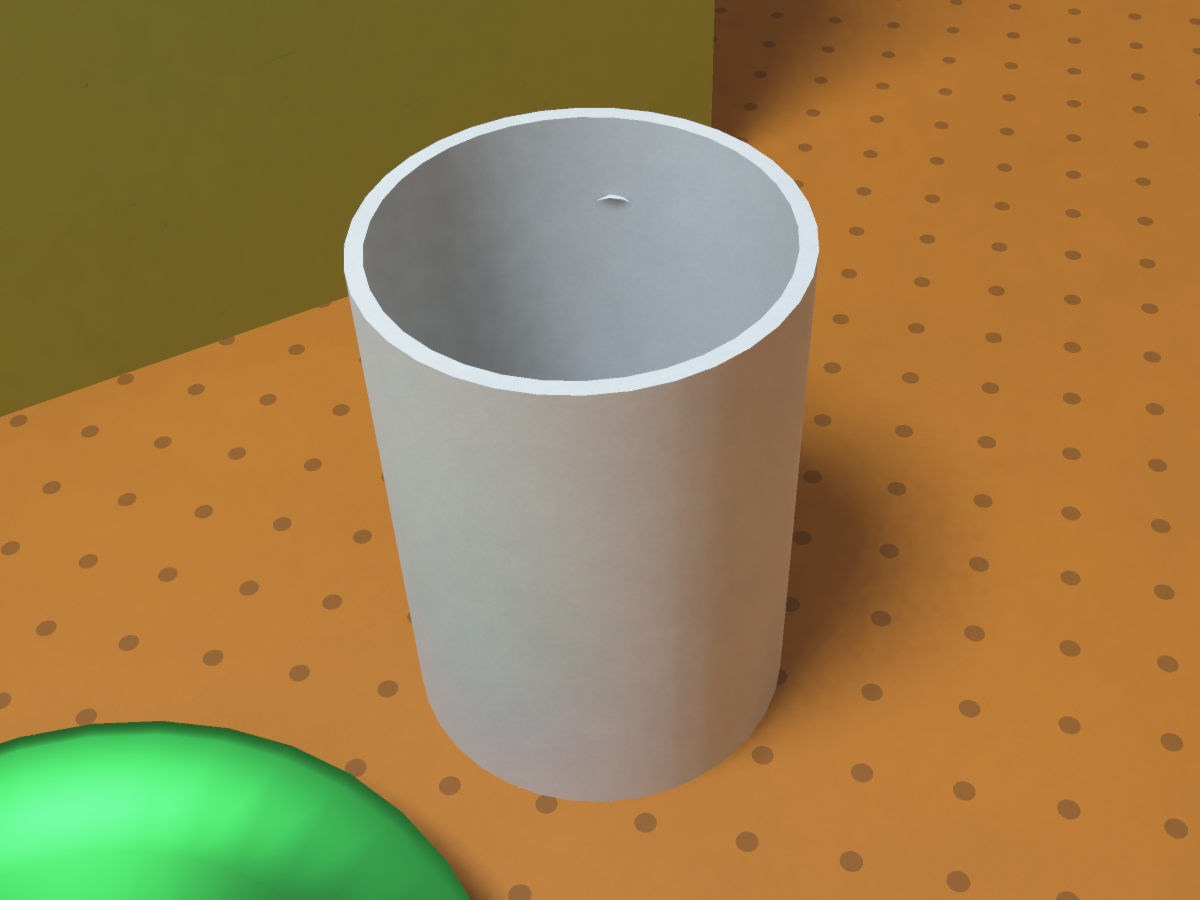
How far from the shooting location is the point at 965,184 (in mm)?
419

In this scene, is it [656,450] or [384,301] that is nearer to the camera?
[656,450]

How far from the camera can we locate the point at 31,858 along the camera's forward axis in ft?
0.860

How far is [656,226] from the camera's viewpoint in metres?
0.269

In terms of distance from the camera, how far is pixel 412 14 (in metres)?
0.348

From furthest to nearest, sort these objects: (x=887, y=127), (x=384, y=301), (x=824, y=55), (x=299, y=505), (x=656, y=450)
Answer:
(x=824, y=55) > (x=887, y=127) > (x=299, y=505) > (x=384, y=301) > (x=656, y=450)

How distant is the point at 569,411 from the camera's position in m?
0.207

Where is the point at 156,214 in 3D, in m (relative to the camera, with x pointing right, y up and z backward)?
(-0.105, 0.056, -0.348)

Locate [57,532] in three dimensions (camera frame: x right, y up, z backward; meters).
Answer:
(-0.123, -0.019, -0.333)

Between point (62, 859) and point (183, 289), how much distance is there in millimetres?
153

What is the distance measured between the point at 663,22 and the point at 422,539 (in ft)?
0.642

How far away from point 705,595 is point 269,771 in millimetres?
87

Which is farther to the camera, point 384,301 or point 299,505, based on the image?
point 299,505

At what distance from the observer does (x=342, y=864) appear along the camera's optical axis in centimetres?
25.5

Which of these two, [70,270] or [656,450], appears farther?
[70,270]

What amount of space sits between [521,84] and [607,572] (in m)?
0.184

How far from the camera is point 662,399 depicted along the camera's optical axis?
0.208 meters

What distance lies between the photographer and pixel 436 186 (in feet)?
0.829

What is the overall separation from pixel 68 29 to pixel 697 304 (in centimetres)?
14.9

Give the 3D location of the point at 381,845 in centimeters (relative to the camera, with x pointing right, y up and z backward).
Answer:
(-3.8, -6.9, -25.4)

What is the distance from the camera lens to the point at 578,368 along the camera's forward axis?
297 millimetres

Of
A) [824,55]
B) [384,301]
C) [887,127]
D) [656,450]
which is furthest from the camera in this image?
[824,55]

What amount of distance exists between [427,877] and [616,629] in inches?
2.11
